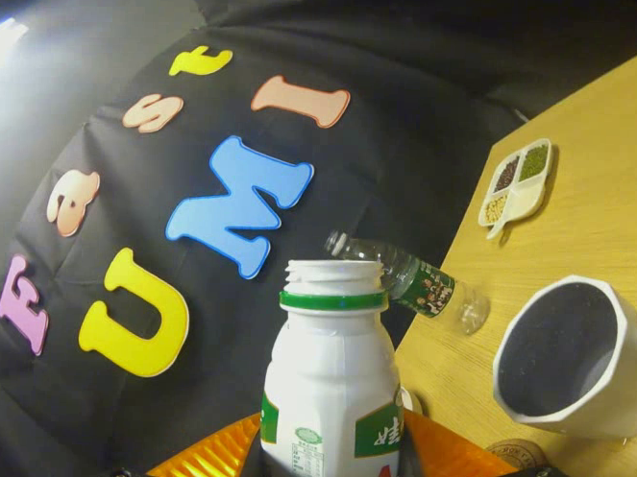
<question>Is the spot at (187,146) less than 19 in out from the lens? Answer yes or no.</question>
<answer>No.</answer>
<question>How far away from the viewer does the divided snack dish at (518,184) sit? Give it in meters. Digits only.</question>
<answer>0.413</answer>
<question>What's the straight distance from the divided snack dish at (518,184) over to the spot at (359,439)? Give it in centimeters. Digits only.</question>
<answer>47.7</answer>
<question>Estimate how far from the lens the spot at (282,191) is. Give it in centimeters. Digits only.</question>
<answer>78.6</answer>
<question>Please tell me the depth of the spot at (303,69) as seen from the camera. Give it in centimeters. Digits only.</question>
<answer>90.7</answer>
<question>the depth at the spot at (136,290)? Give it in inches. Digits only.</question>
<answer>27.8</answer>
